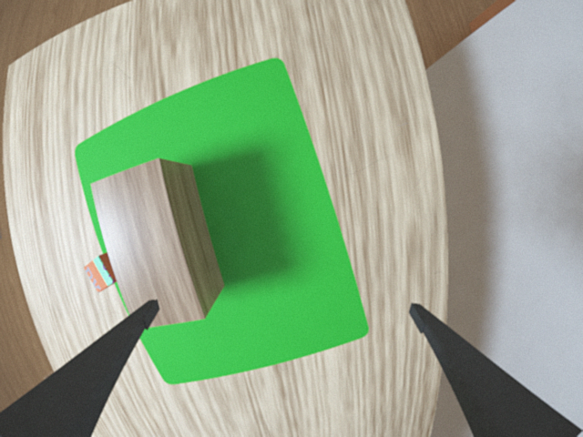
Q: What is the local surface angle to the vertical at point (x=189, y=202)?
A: ~0°.
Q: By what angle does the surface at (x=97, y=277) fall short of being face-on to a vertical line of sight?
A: ~0°.
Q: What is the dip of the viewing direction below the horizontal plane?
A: ~84°.
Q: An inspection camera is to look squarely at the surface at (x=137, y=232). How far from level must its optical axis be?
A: ~90°.
